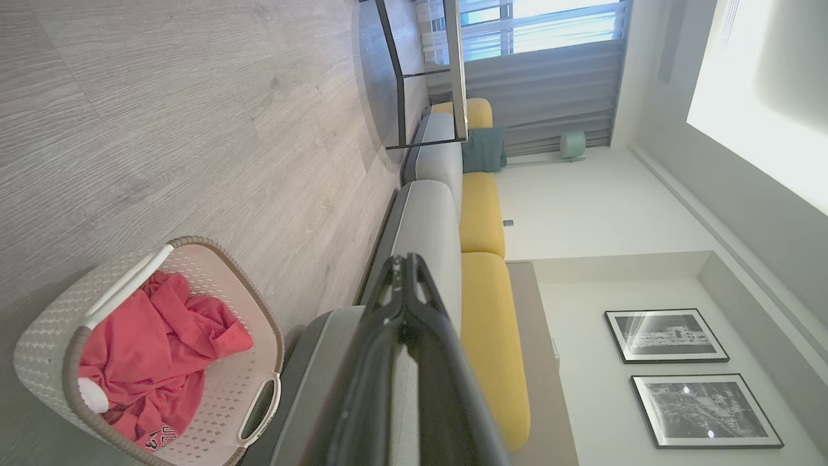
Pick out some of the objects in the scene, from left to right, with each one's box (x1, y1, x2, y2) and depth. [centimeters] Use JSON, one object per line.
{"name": "beige plastic laundry basket", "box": [14, 236, 284, 466], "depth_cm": 49.1}
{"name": "gray and yellow sofa", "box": [242, 99, 531, 466], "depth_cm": 164.1}
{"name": "white sheer curtain", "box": [417, 0, 626, 69], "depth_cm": 349.5}
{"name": "gray curtain", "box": [428, 39, 625, 156], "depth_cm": 371.5}
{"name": "teal pillow", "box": [461, 128, 507, 173], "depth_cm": 311.8}
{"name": "black framed picture", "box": [605, 309, 729, 363], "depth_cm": 222.6}
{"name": "black framed picture", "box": [631, 374, 784, 449], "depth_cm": 177.7}

